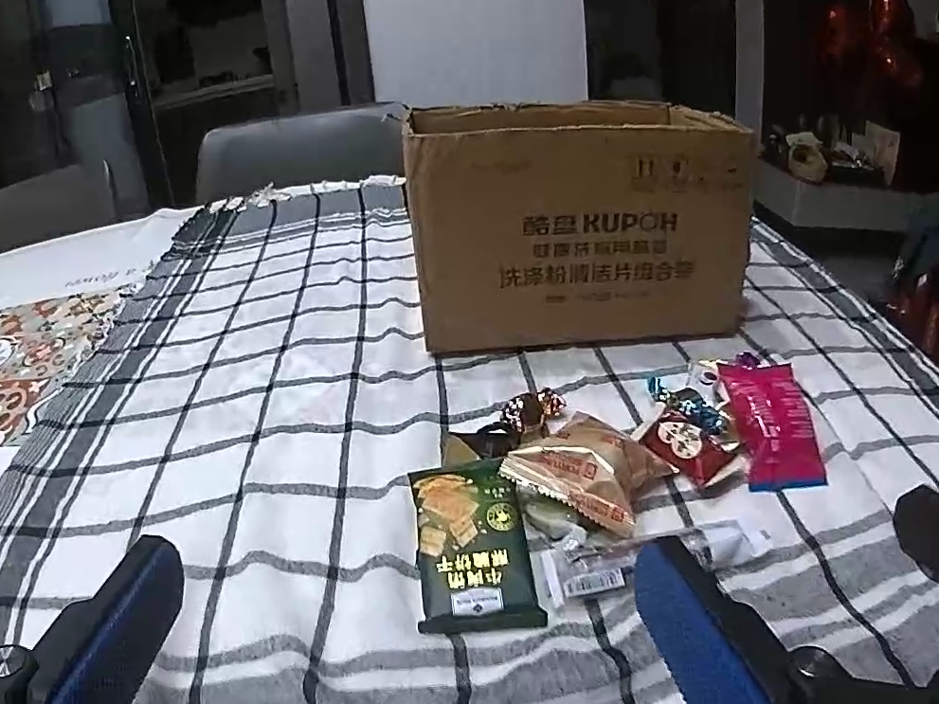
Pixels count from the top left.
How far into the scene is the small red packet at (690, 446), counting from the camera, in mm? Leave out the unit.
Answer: 274
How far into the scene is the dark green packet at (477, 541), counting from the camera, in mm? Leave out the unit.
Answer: 243
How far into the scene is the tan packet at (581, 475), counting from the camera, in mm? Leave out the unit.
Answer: 254
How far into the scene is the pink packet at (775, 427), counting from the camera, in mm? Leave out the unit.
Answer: 263
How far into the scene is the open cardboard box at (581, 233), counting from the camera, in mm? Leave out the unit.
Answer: 343
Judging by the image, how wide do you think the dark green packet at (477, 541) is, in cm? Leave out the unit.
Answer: 4.7
